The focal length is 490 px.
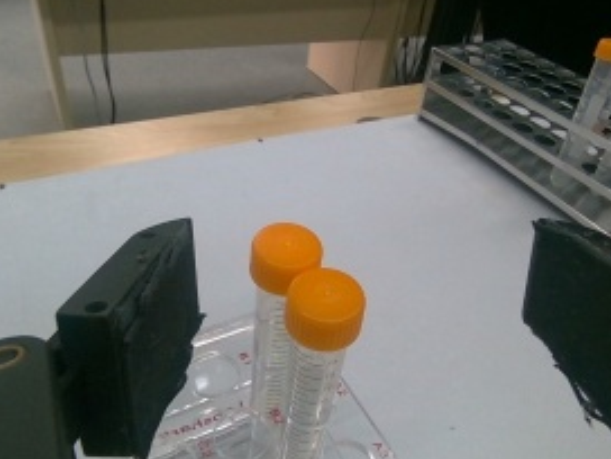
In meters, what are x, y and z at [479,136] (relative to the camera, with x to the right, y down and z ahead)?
(0.157, -0.084, 0.440)

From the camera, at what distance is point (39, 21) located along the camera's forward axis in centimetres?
132.0

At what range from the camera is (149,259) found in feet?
0.252

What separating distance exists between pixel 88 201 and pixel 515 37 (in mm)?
1351

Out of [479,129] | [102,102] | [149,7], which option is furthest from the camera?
[102,102]

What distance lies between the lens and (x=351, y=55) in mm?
2068

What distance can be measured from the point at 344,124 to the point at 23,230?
322mm

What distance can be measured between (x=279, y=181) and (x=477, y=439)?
232 mm

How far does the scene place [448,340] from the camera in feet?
0.909

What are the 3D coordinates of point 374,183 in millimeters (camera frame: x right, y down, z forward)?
(56, -37, 397)

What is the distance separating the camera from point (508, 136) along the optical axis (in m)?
0.413

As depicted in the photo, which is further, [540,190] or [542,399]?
[540,190]

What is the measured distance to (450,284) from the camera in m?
0.314

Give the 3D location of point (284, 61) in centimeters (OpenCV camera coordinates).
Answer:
(-10.4, -82.7, 243.6)

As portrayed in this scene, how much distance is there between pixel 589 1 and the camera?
3.679 feet

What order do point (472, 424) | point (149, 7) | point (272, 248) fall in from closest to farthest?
1. point (272, 248)
2. point (472, 424)
3. point (149, 7)

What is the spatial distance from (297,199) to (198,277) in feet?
0.353

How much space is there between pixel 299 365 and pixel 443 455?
129 millimetres

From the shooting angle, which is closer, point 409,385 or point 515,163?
point 409,385

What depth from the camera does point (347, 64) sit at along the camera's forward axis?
2.120 m

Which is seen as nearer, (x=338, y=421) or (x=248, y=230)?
(x=338, y=421)

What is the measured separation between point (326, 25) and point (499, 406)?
1.577 m

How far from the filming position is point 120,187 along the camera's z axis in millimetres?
355
